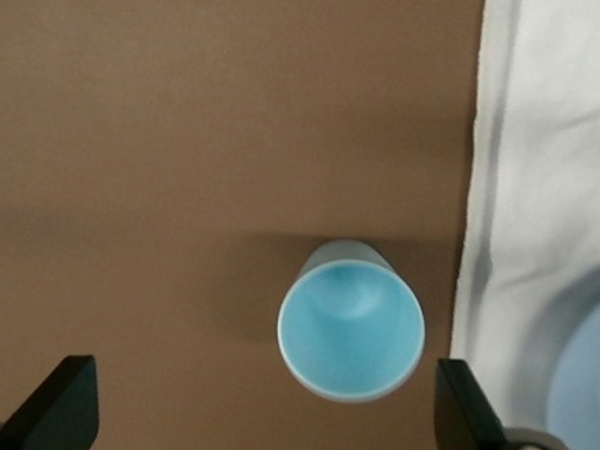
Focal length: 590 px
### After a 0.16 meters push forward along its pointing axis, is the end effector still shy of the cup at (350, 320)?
Yes

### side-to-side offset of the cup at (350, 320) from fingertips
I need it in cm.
right 4.1

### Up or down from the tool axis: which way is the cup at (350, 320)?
down

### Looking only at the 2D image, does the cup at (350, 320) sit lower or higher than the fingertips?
Higher

